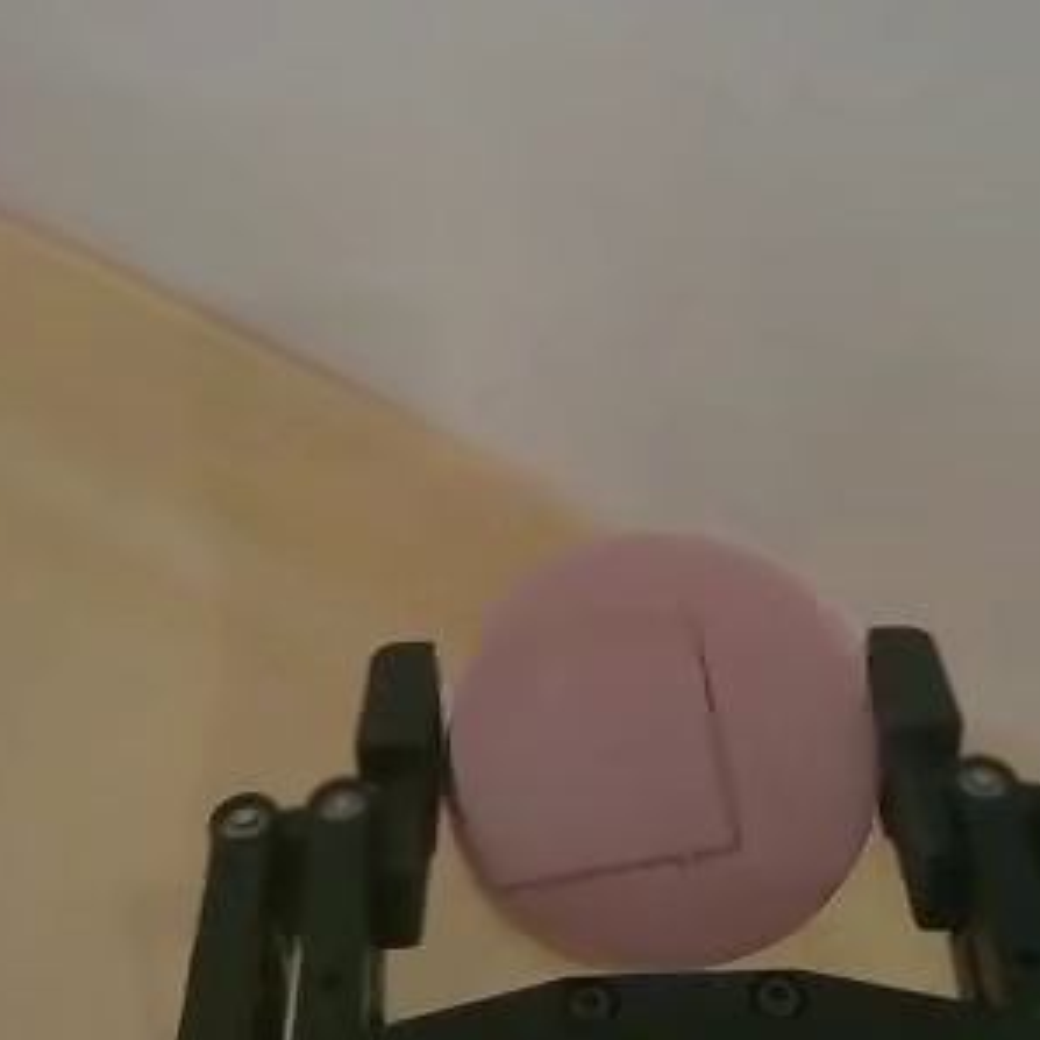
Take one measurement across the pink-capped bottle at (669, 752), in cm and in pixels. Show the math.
Physical size ≈ 4.7 cm
Edge pixels: (451, 752), (874, 752)
Apparent size = 874 − 451 = 423 px
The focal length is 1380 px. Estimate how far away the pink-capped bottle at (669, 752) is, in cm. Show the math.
Depth = focal length × physical size / apparent size = 1380 × 4.7 / 423 = 15.3 cm
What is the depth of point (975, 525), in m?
0.285
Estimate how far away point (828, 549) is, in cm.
31.1
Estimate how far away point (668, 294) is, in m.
0.278
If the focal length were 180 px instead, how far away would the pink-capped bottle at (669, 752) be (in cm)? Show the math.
Depth = focal length × physical size / apparent size = 180 × 4.7 / 423 = 2.0 cm
